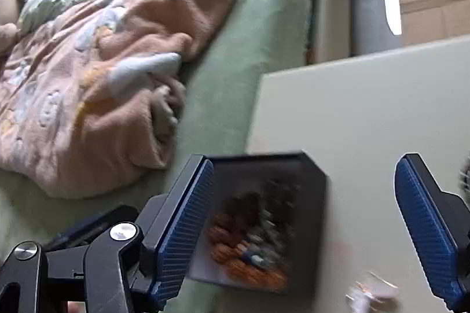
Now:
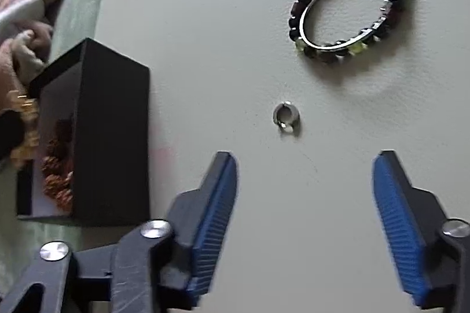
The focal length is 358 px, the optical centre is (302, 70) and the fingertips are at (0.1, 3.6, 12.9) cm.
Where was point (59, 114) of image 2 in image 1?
[230, 191]
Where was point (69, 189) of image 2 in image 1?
[242, 262]
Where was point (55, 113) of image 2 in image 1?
[225, 190]
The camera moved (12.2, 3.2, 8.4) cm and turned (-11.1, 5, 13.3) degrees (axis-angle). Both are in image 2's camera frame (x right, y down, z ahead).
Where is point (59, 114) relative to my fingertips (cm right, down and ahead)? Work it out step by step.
Match in image 1: (230, 191)
Lens distortion: too large to triangulate
Estimated depth ~ 24.3 cm
Right of the camera ~ -19.9 cm
Down from the camera ~ 3.6 cm
From the fingertips = (right, down, depth) - fingertips = (-19.9, 3.6, 24.3) - (0.1, 3.6, 12.9) = (-20.0, 0.0, 11.4) cm
Is that point where the fingertips would close? no
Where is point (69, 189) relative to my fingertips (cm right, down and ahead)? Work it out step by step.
Match in image 1: (242, 262)
Lens distortion: too large to triangulate
Estimated depth ~ 20.6 cm
Right of the camera ~ -16.7 cm
Down from the camera ~ 8.5 cm
From the fingertips = (right, down, depth) - fingertips = (-16.7, 8.5, 20.6) - (0.1, 3.6, 12.9) = (-16.8, 4.9, 7.7) cm
Is that point where the fingertips would close? no
